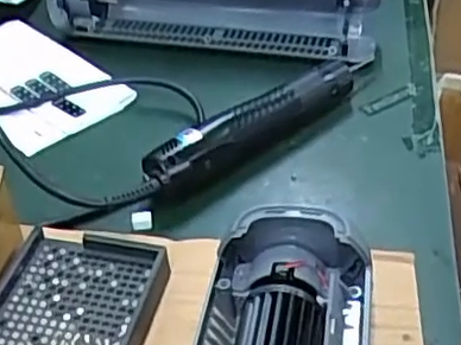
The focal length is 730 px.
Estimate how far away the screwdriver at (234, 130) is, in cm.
58.9
